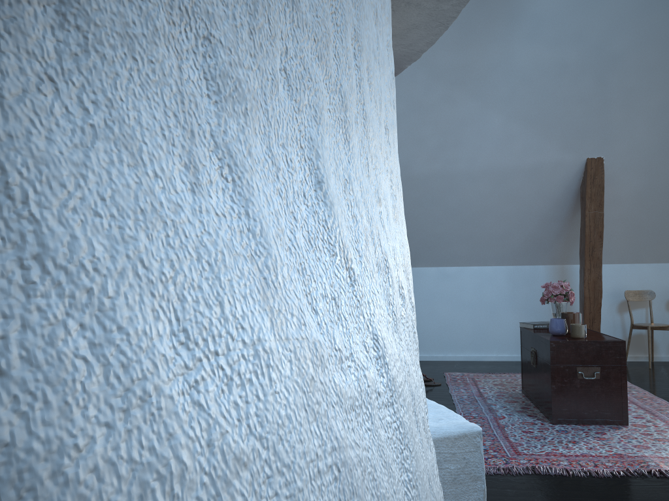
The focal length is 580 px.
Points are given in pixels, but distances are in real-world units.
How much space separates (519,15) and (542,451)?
314 centimetres

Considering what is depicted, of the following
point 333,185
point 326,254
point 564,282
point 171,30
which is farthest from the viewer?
point 564,282

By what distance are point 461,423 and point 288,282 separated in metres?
0.82

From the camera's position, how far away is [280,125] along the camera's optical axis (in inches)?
10.7

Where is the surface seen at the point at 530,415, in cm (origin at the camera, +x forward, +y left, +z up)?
(361, -122, -103)

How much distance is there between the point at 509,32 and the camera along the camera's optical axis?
441 cm

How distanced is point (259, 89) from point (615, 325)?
20.2ft

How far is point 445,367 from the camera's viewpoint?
545cm

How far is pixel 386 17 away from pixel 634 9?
14.8 ft

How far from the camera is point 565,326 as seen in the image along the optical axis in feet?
11.9

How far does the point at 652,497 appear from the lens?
230 cm

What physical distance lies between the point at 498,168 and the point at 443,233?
0.84 metres

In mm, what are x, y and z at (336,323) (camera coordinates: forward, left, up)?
(271, -1, -34)

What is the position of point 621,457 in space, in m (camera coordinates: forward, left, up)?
(2.78, -1.38, -0.99)

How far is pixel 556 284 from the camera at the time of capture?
4.06 m

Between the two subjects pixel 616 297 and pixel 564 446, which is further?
pixel 616 297

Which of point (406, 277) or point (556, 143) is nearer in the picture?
point (406, 277)

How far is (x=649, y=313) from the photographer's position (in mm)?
5643

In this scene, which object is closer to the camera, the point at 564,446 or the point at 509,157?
the point at 564,446

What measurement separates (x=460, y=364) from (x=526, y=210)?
63.2 inches

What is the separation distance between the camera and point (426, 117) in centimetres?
490

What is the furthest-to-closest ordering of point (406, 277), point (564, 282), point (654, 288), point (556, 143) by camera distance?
point (654, 288), point (556, 143), point (564, 282), point (406, 277)

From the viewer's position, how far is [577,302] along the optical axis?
573cm
